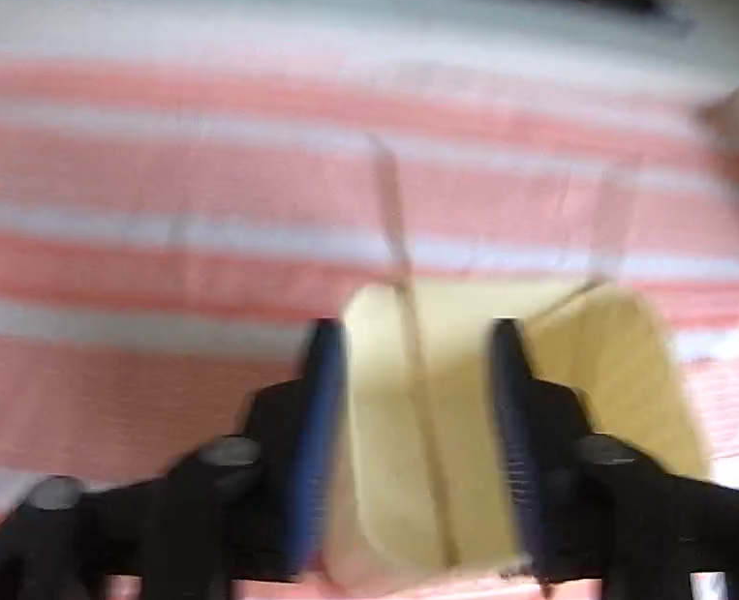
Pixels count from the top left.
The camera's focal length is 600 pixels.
### Which is the more distant of the spot at <251, 468> and the spot at <168, 246>?
the spot at <168, 246>

### Which is the more distant of the spot at <238, 396> and the spot at <205, 554>?
the spot at <238, 396>

### Which is the more distant of the spot at <97, 59> and the spot at <669, 75>?
the spot at <669, 75>

### camera to the spot at <380, 427> distance pls
Give it in cm.
approximately 24 cm

### If you measured straight from the spot at <205, 554> to the spot at <669, 75> with a ruler, what would you get? Give it in cm.
approximately 67 cm

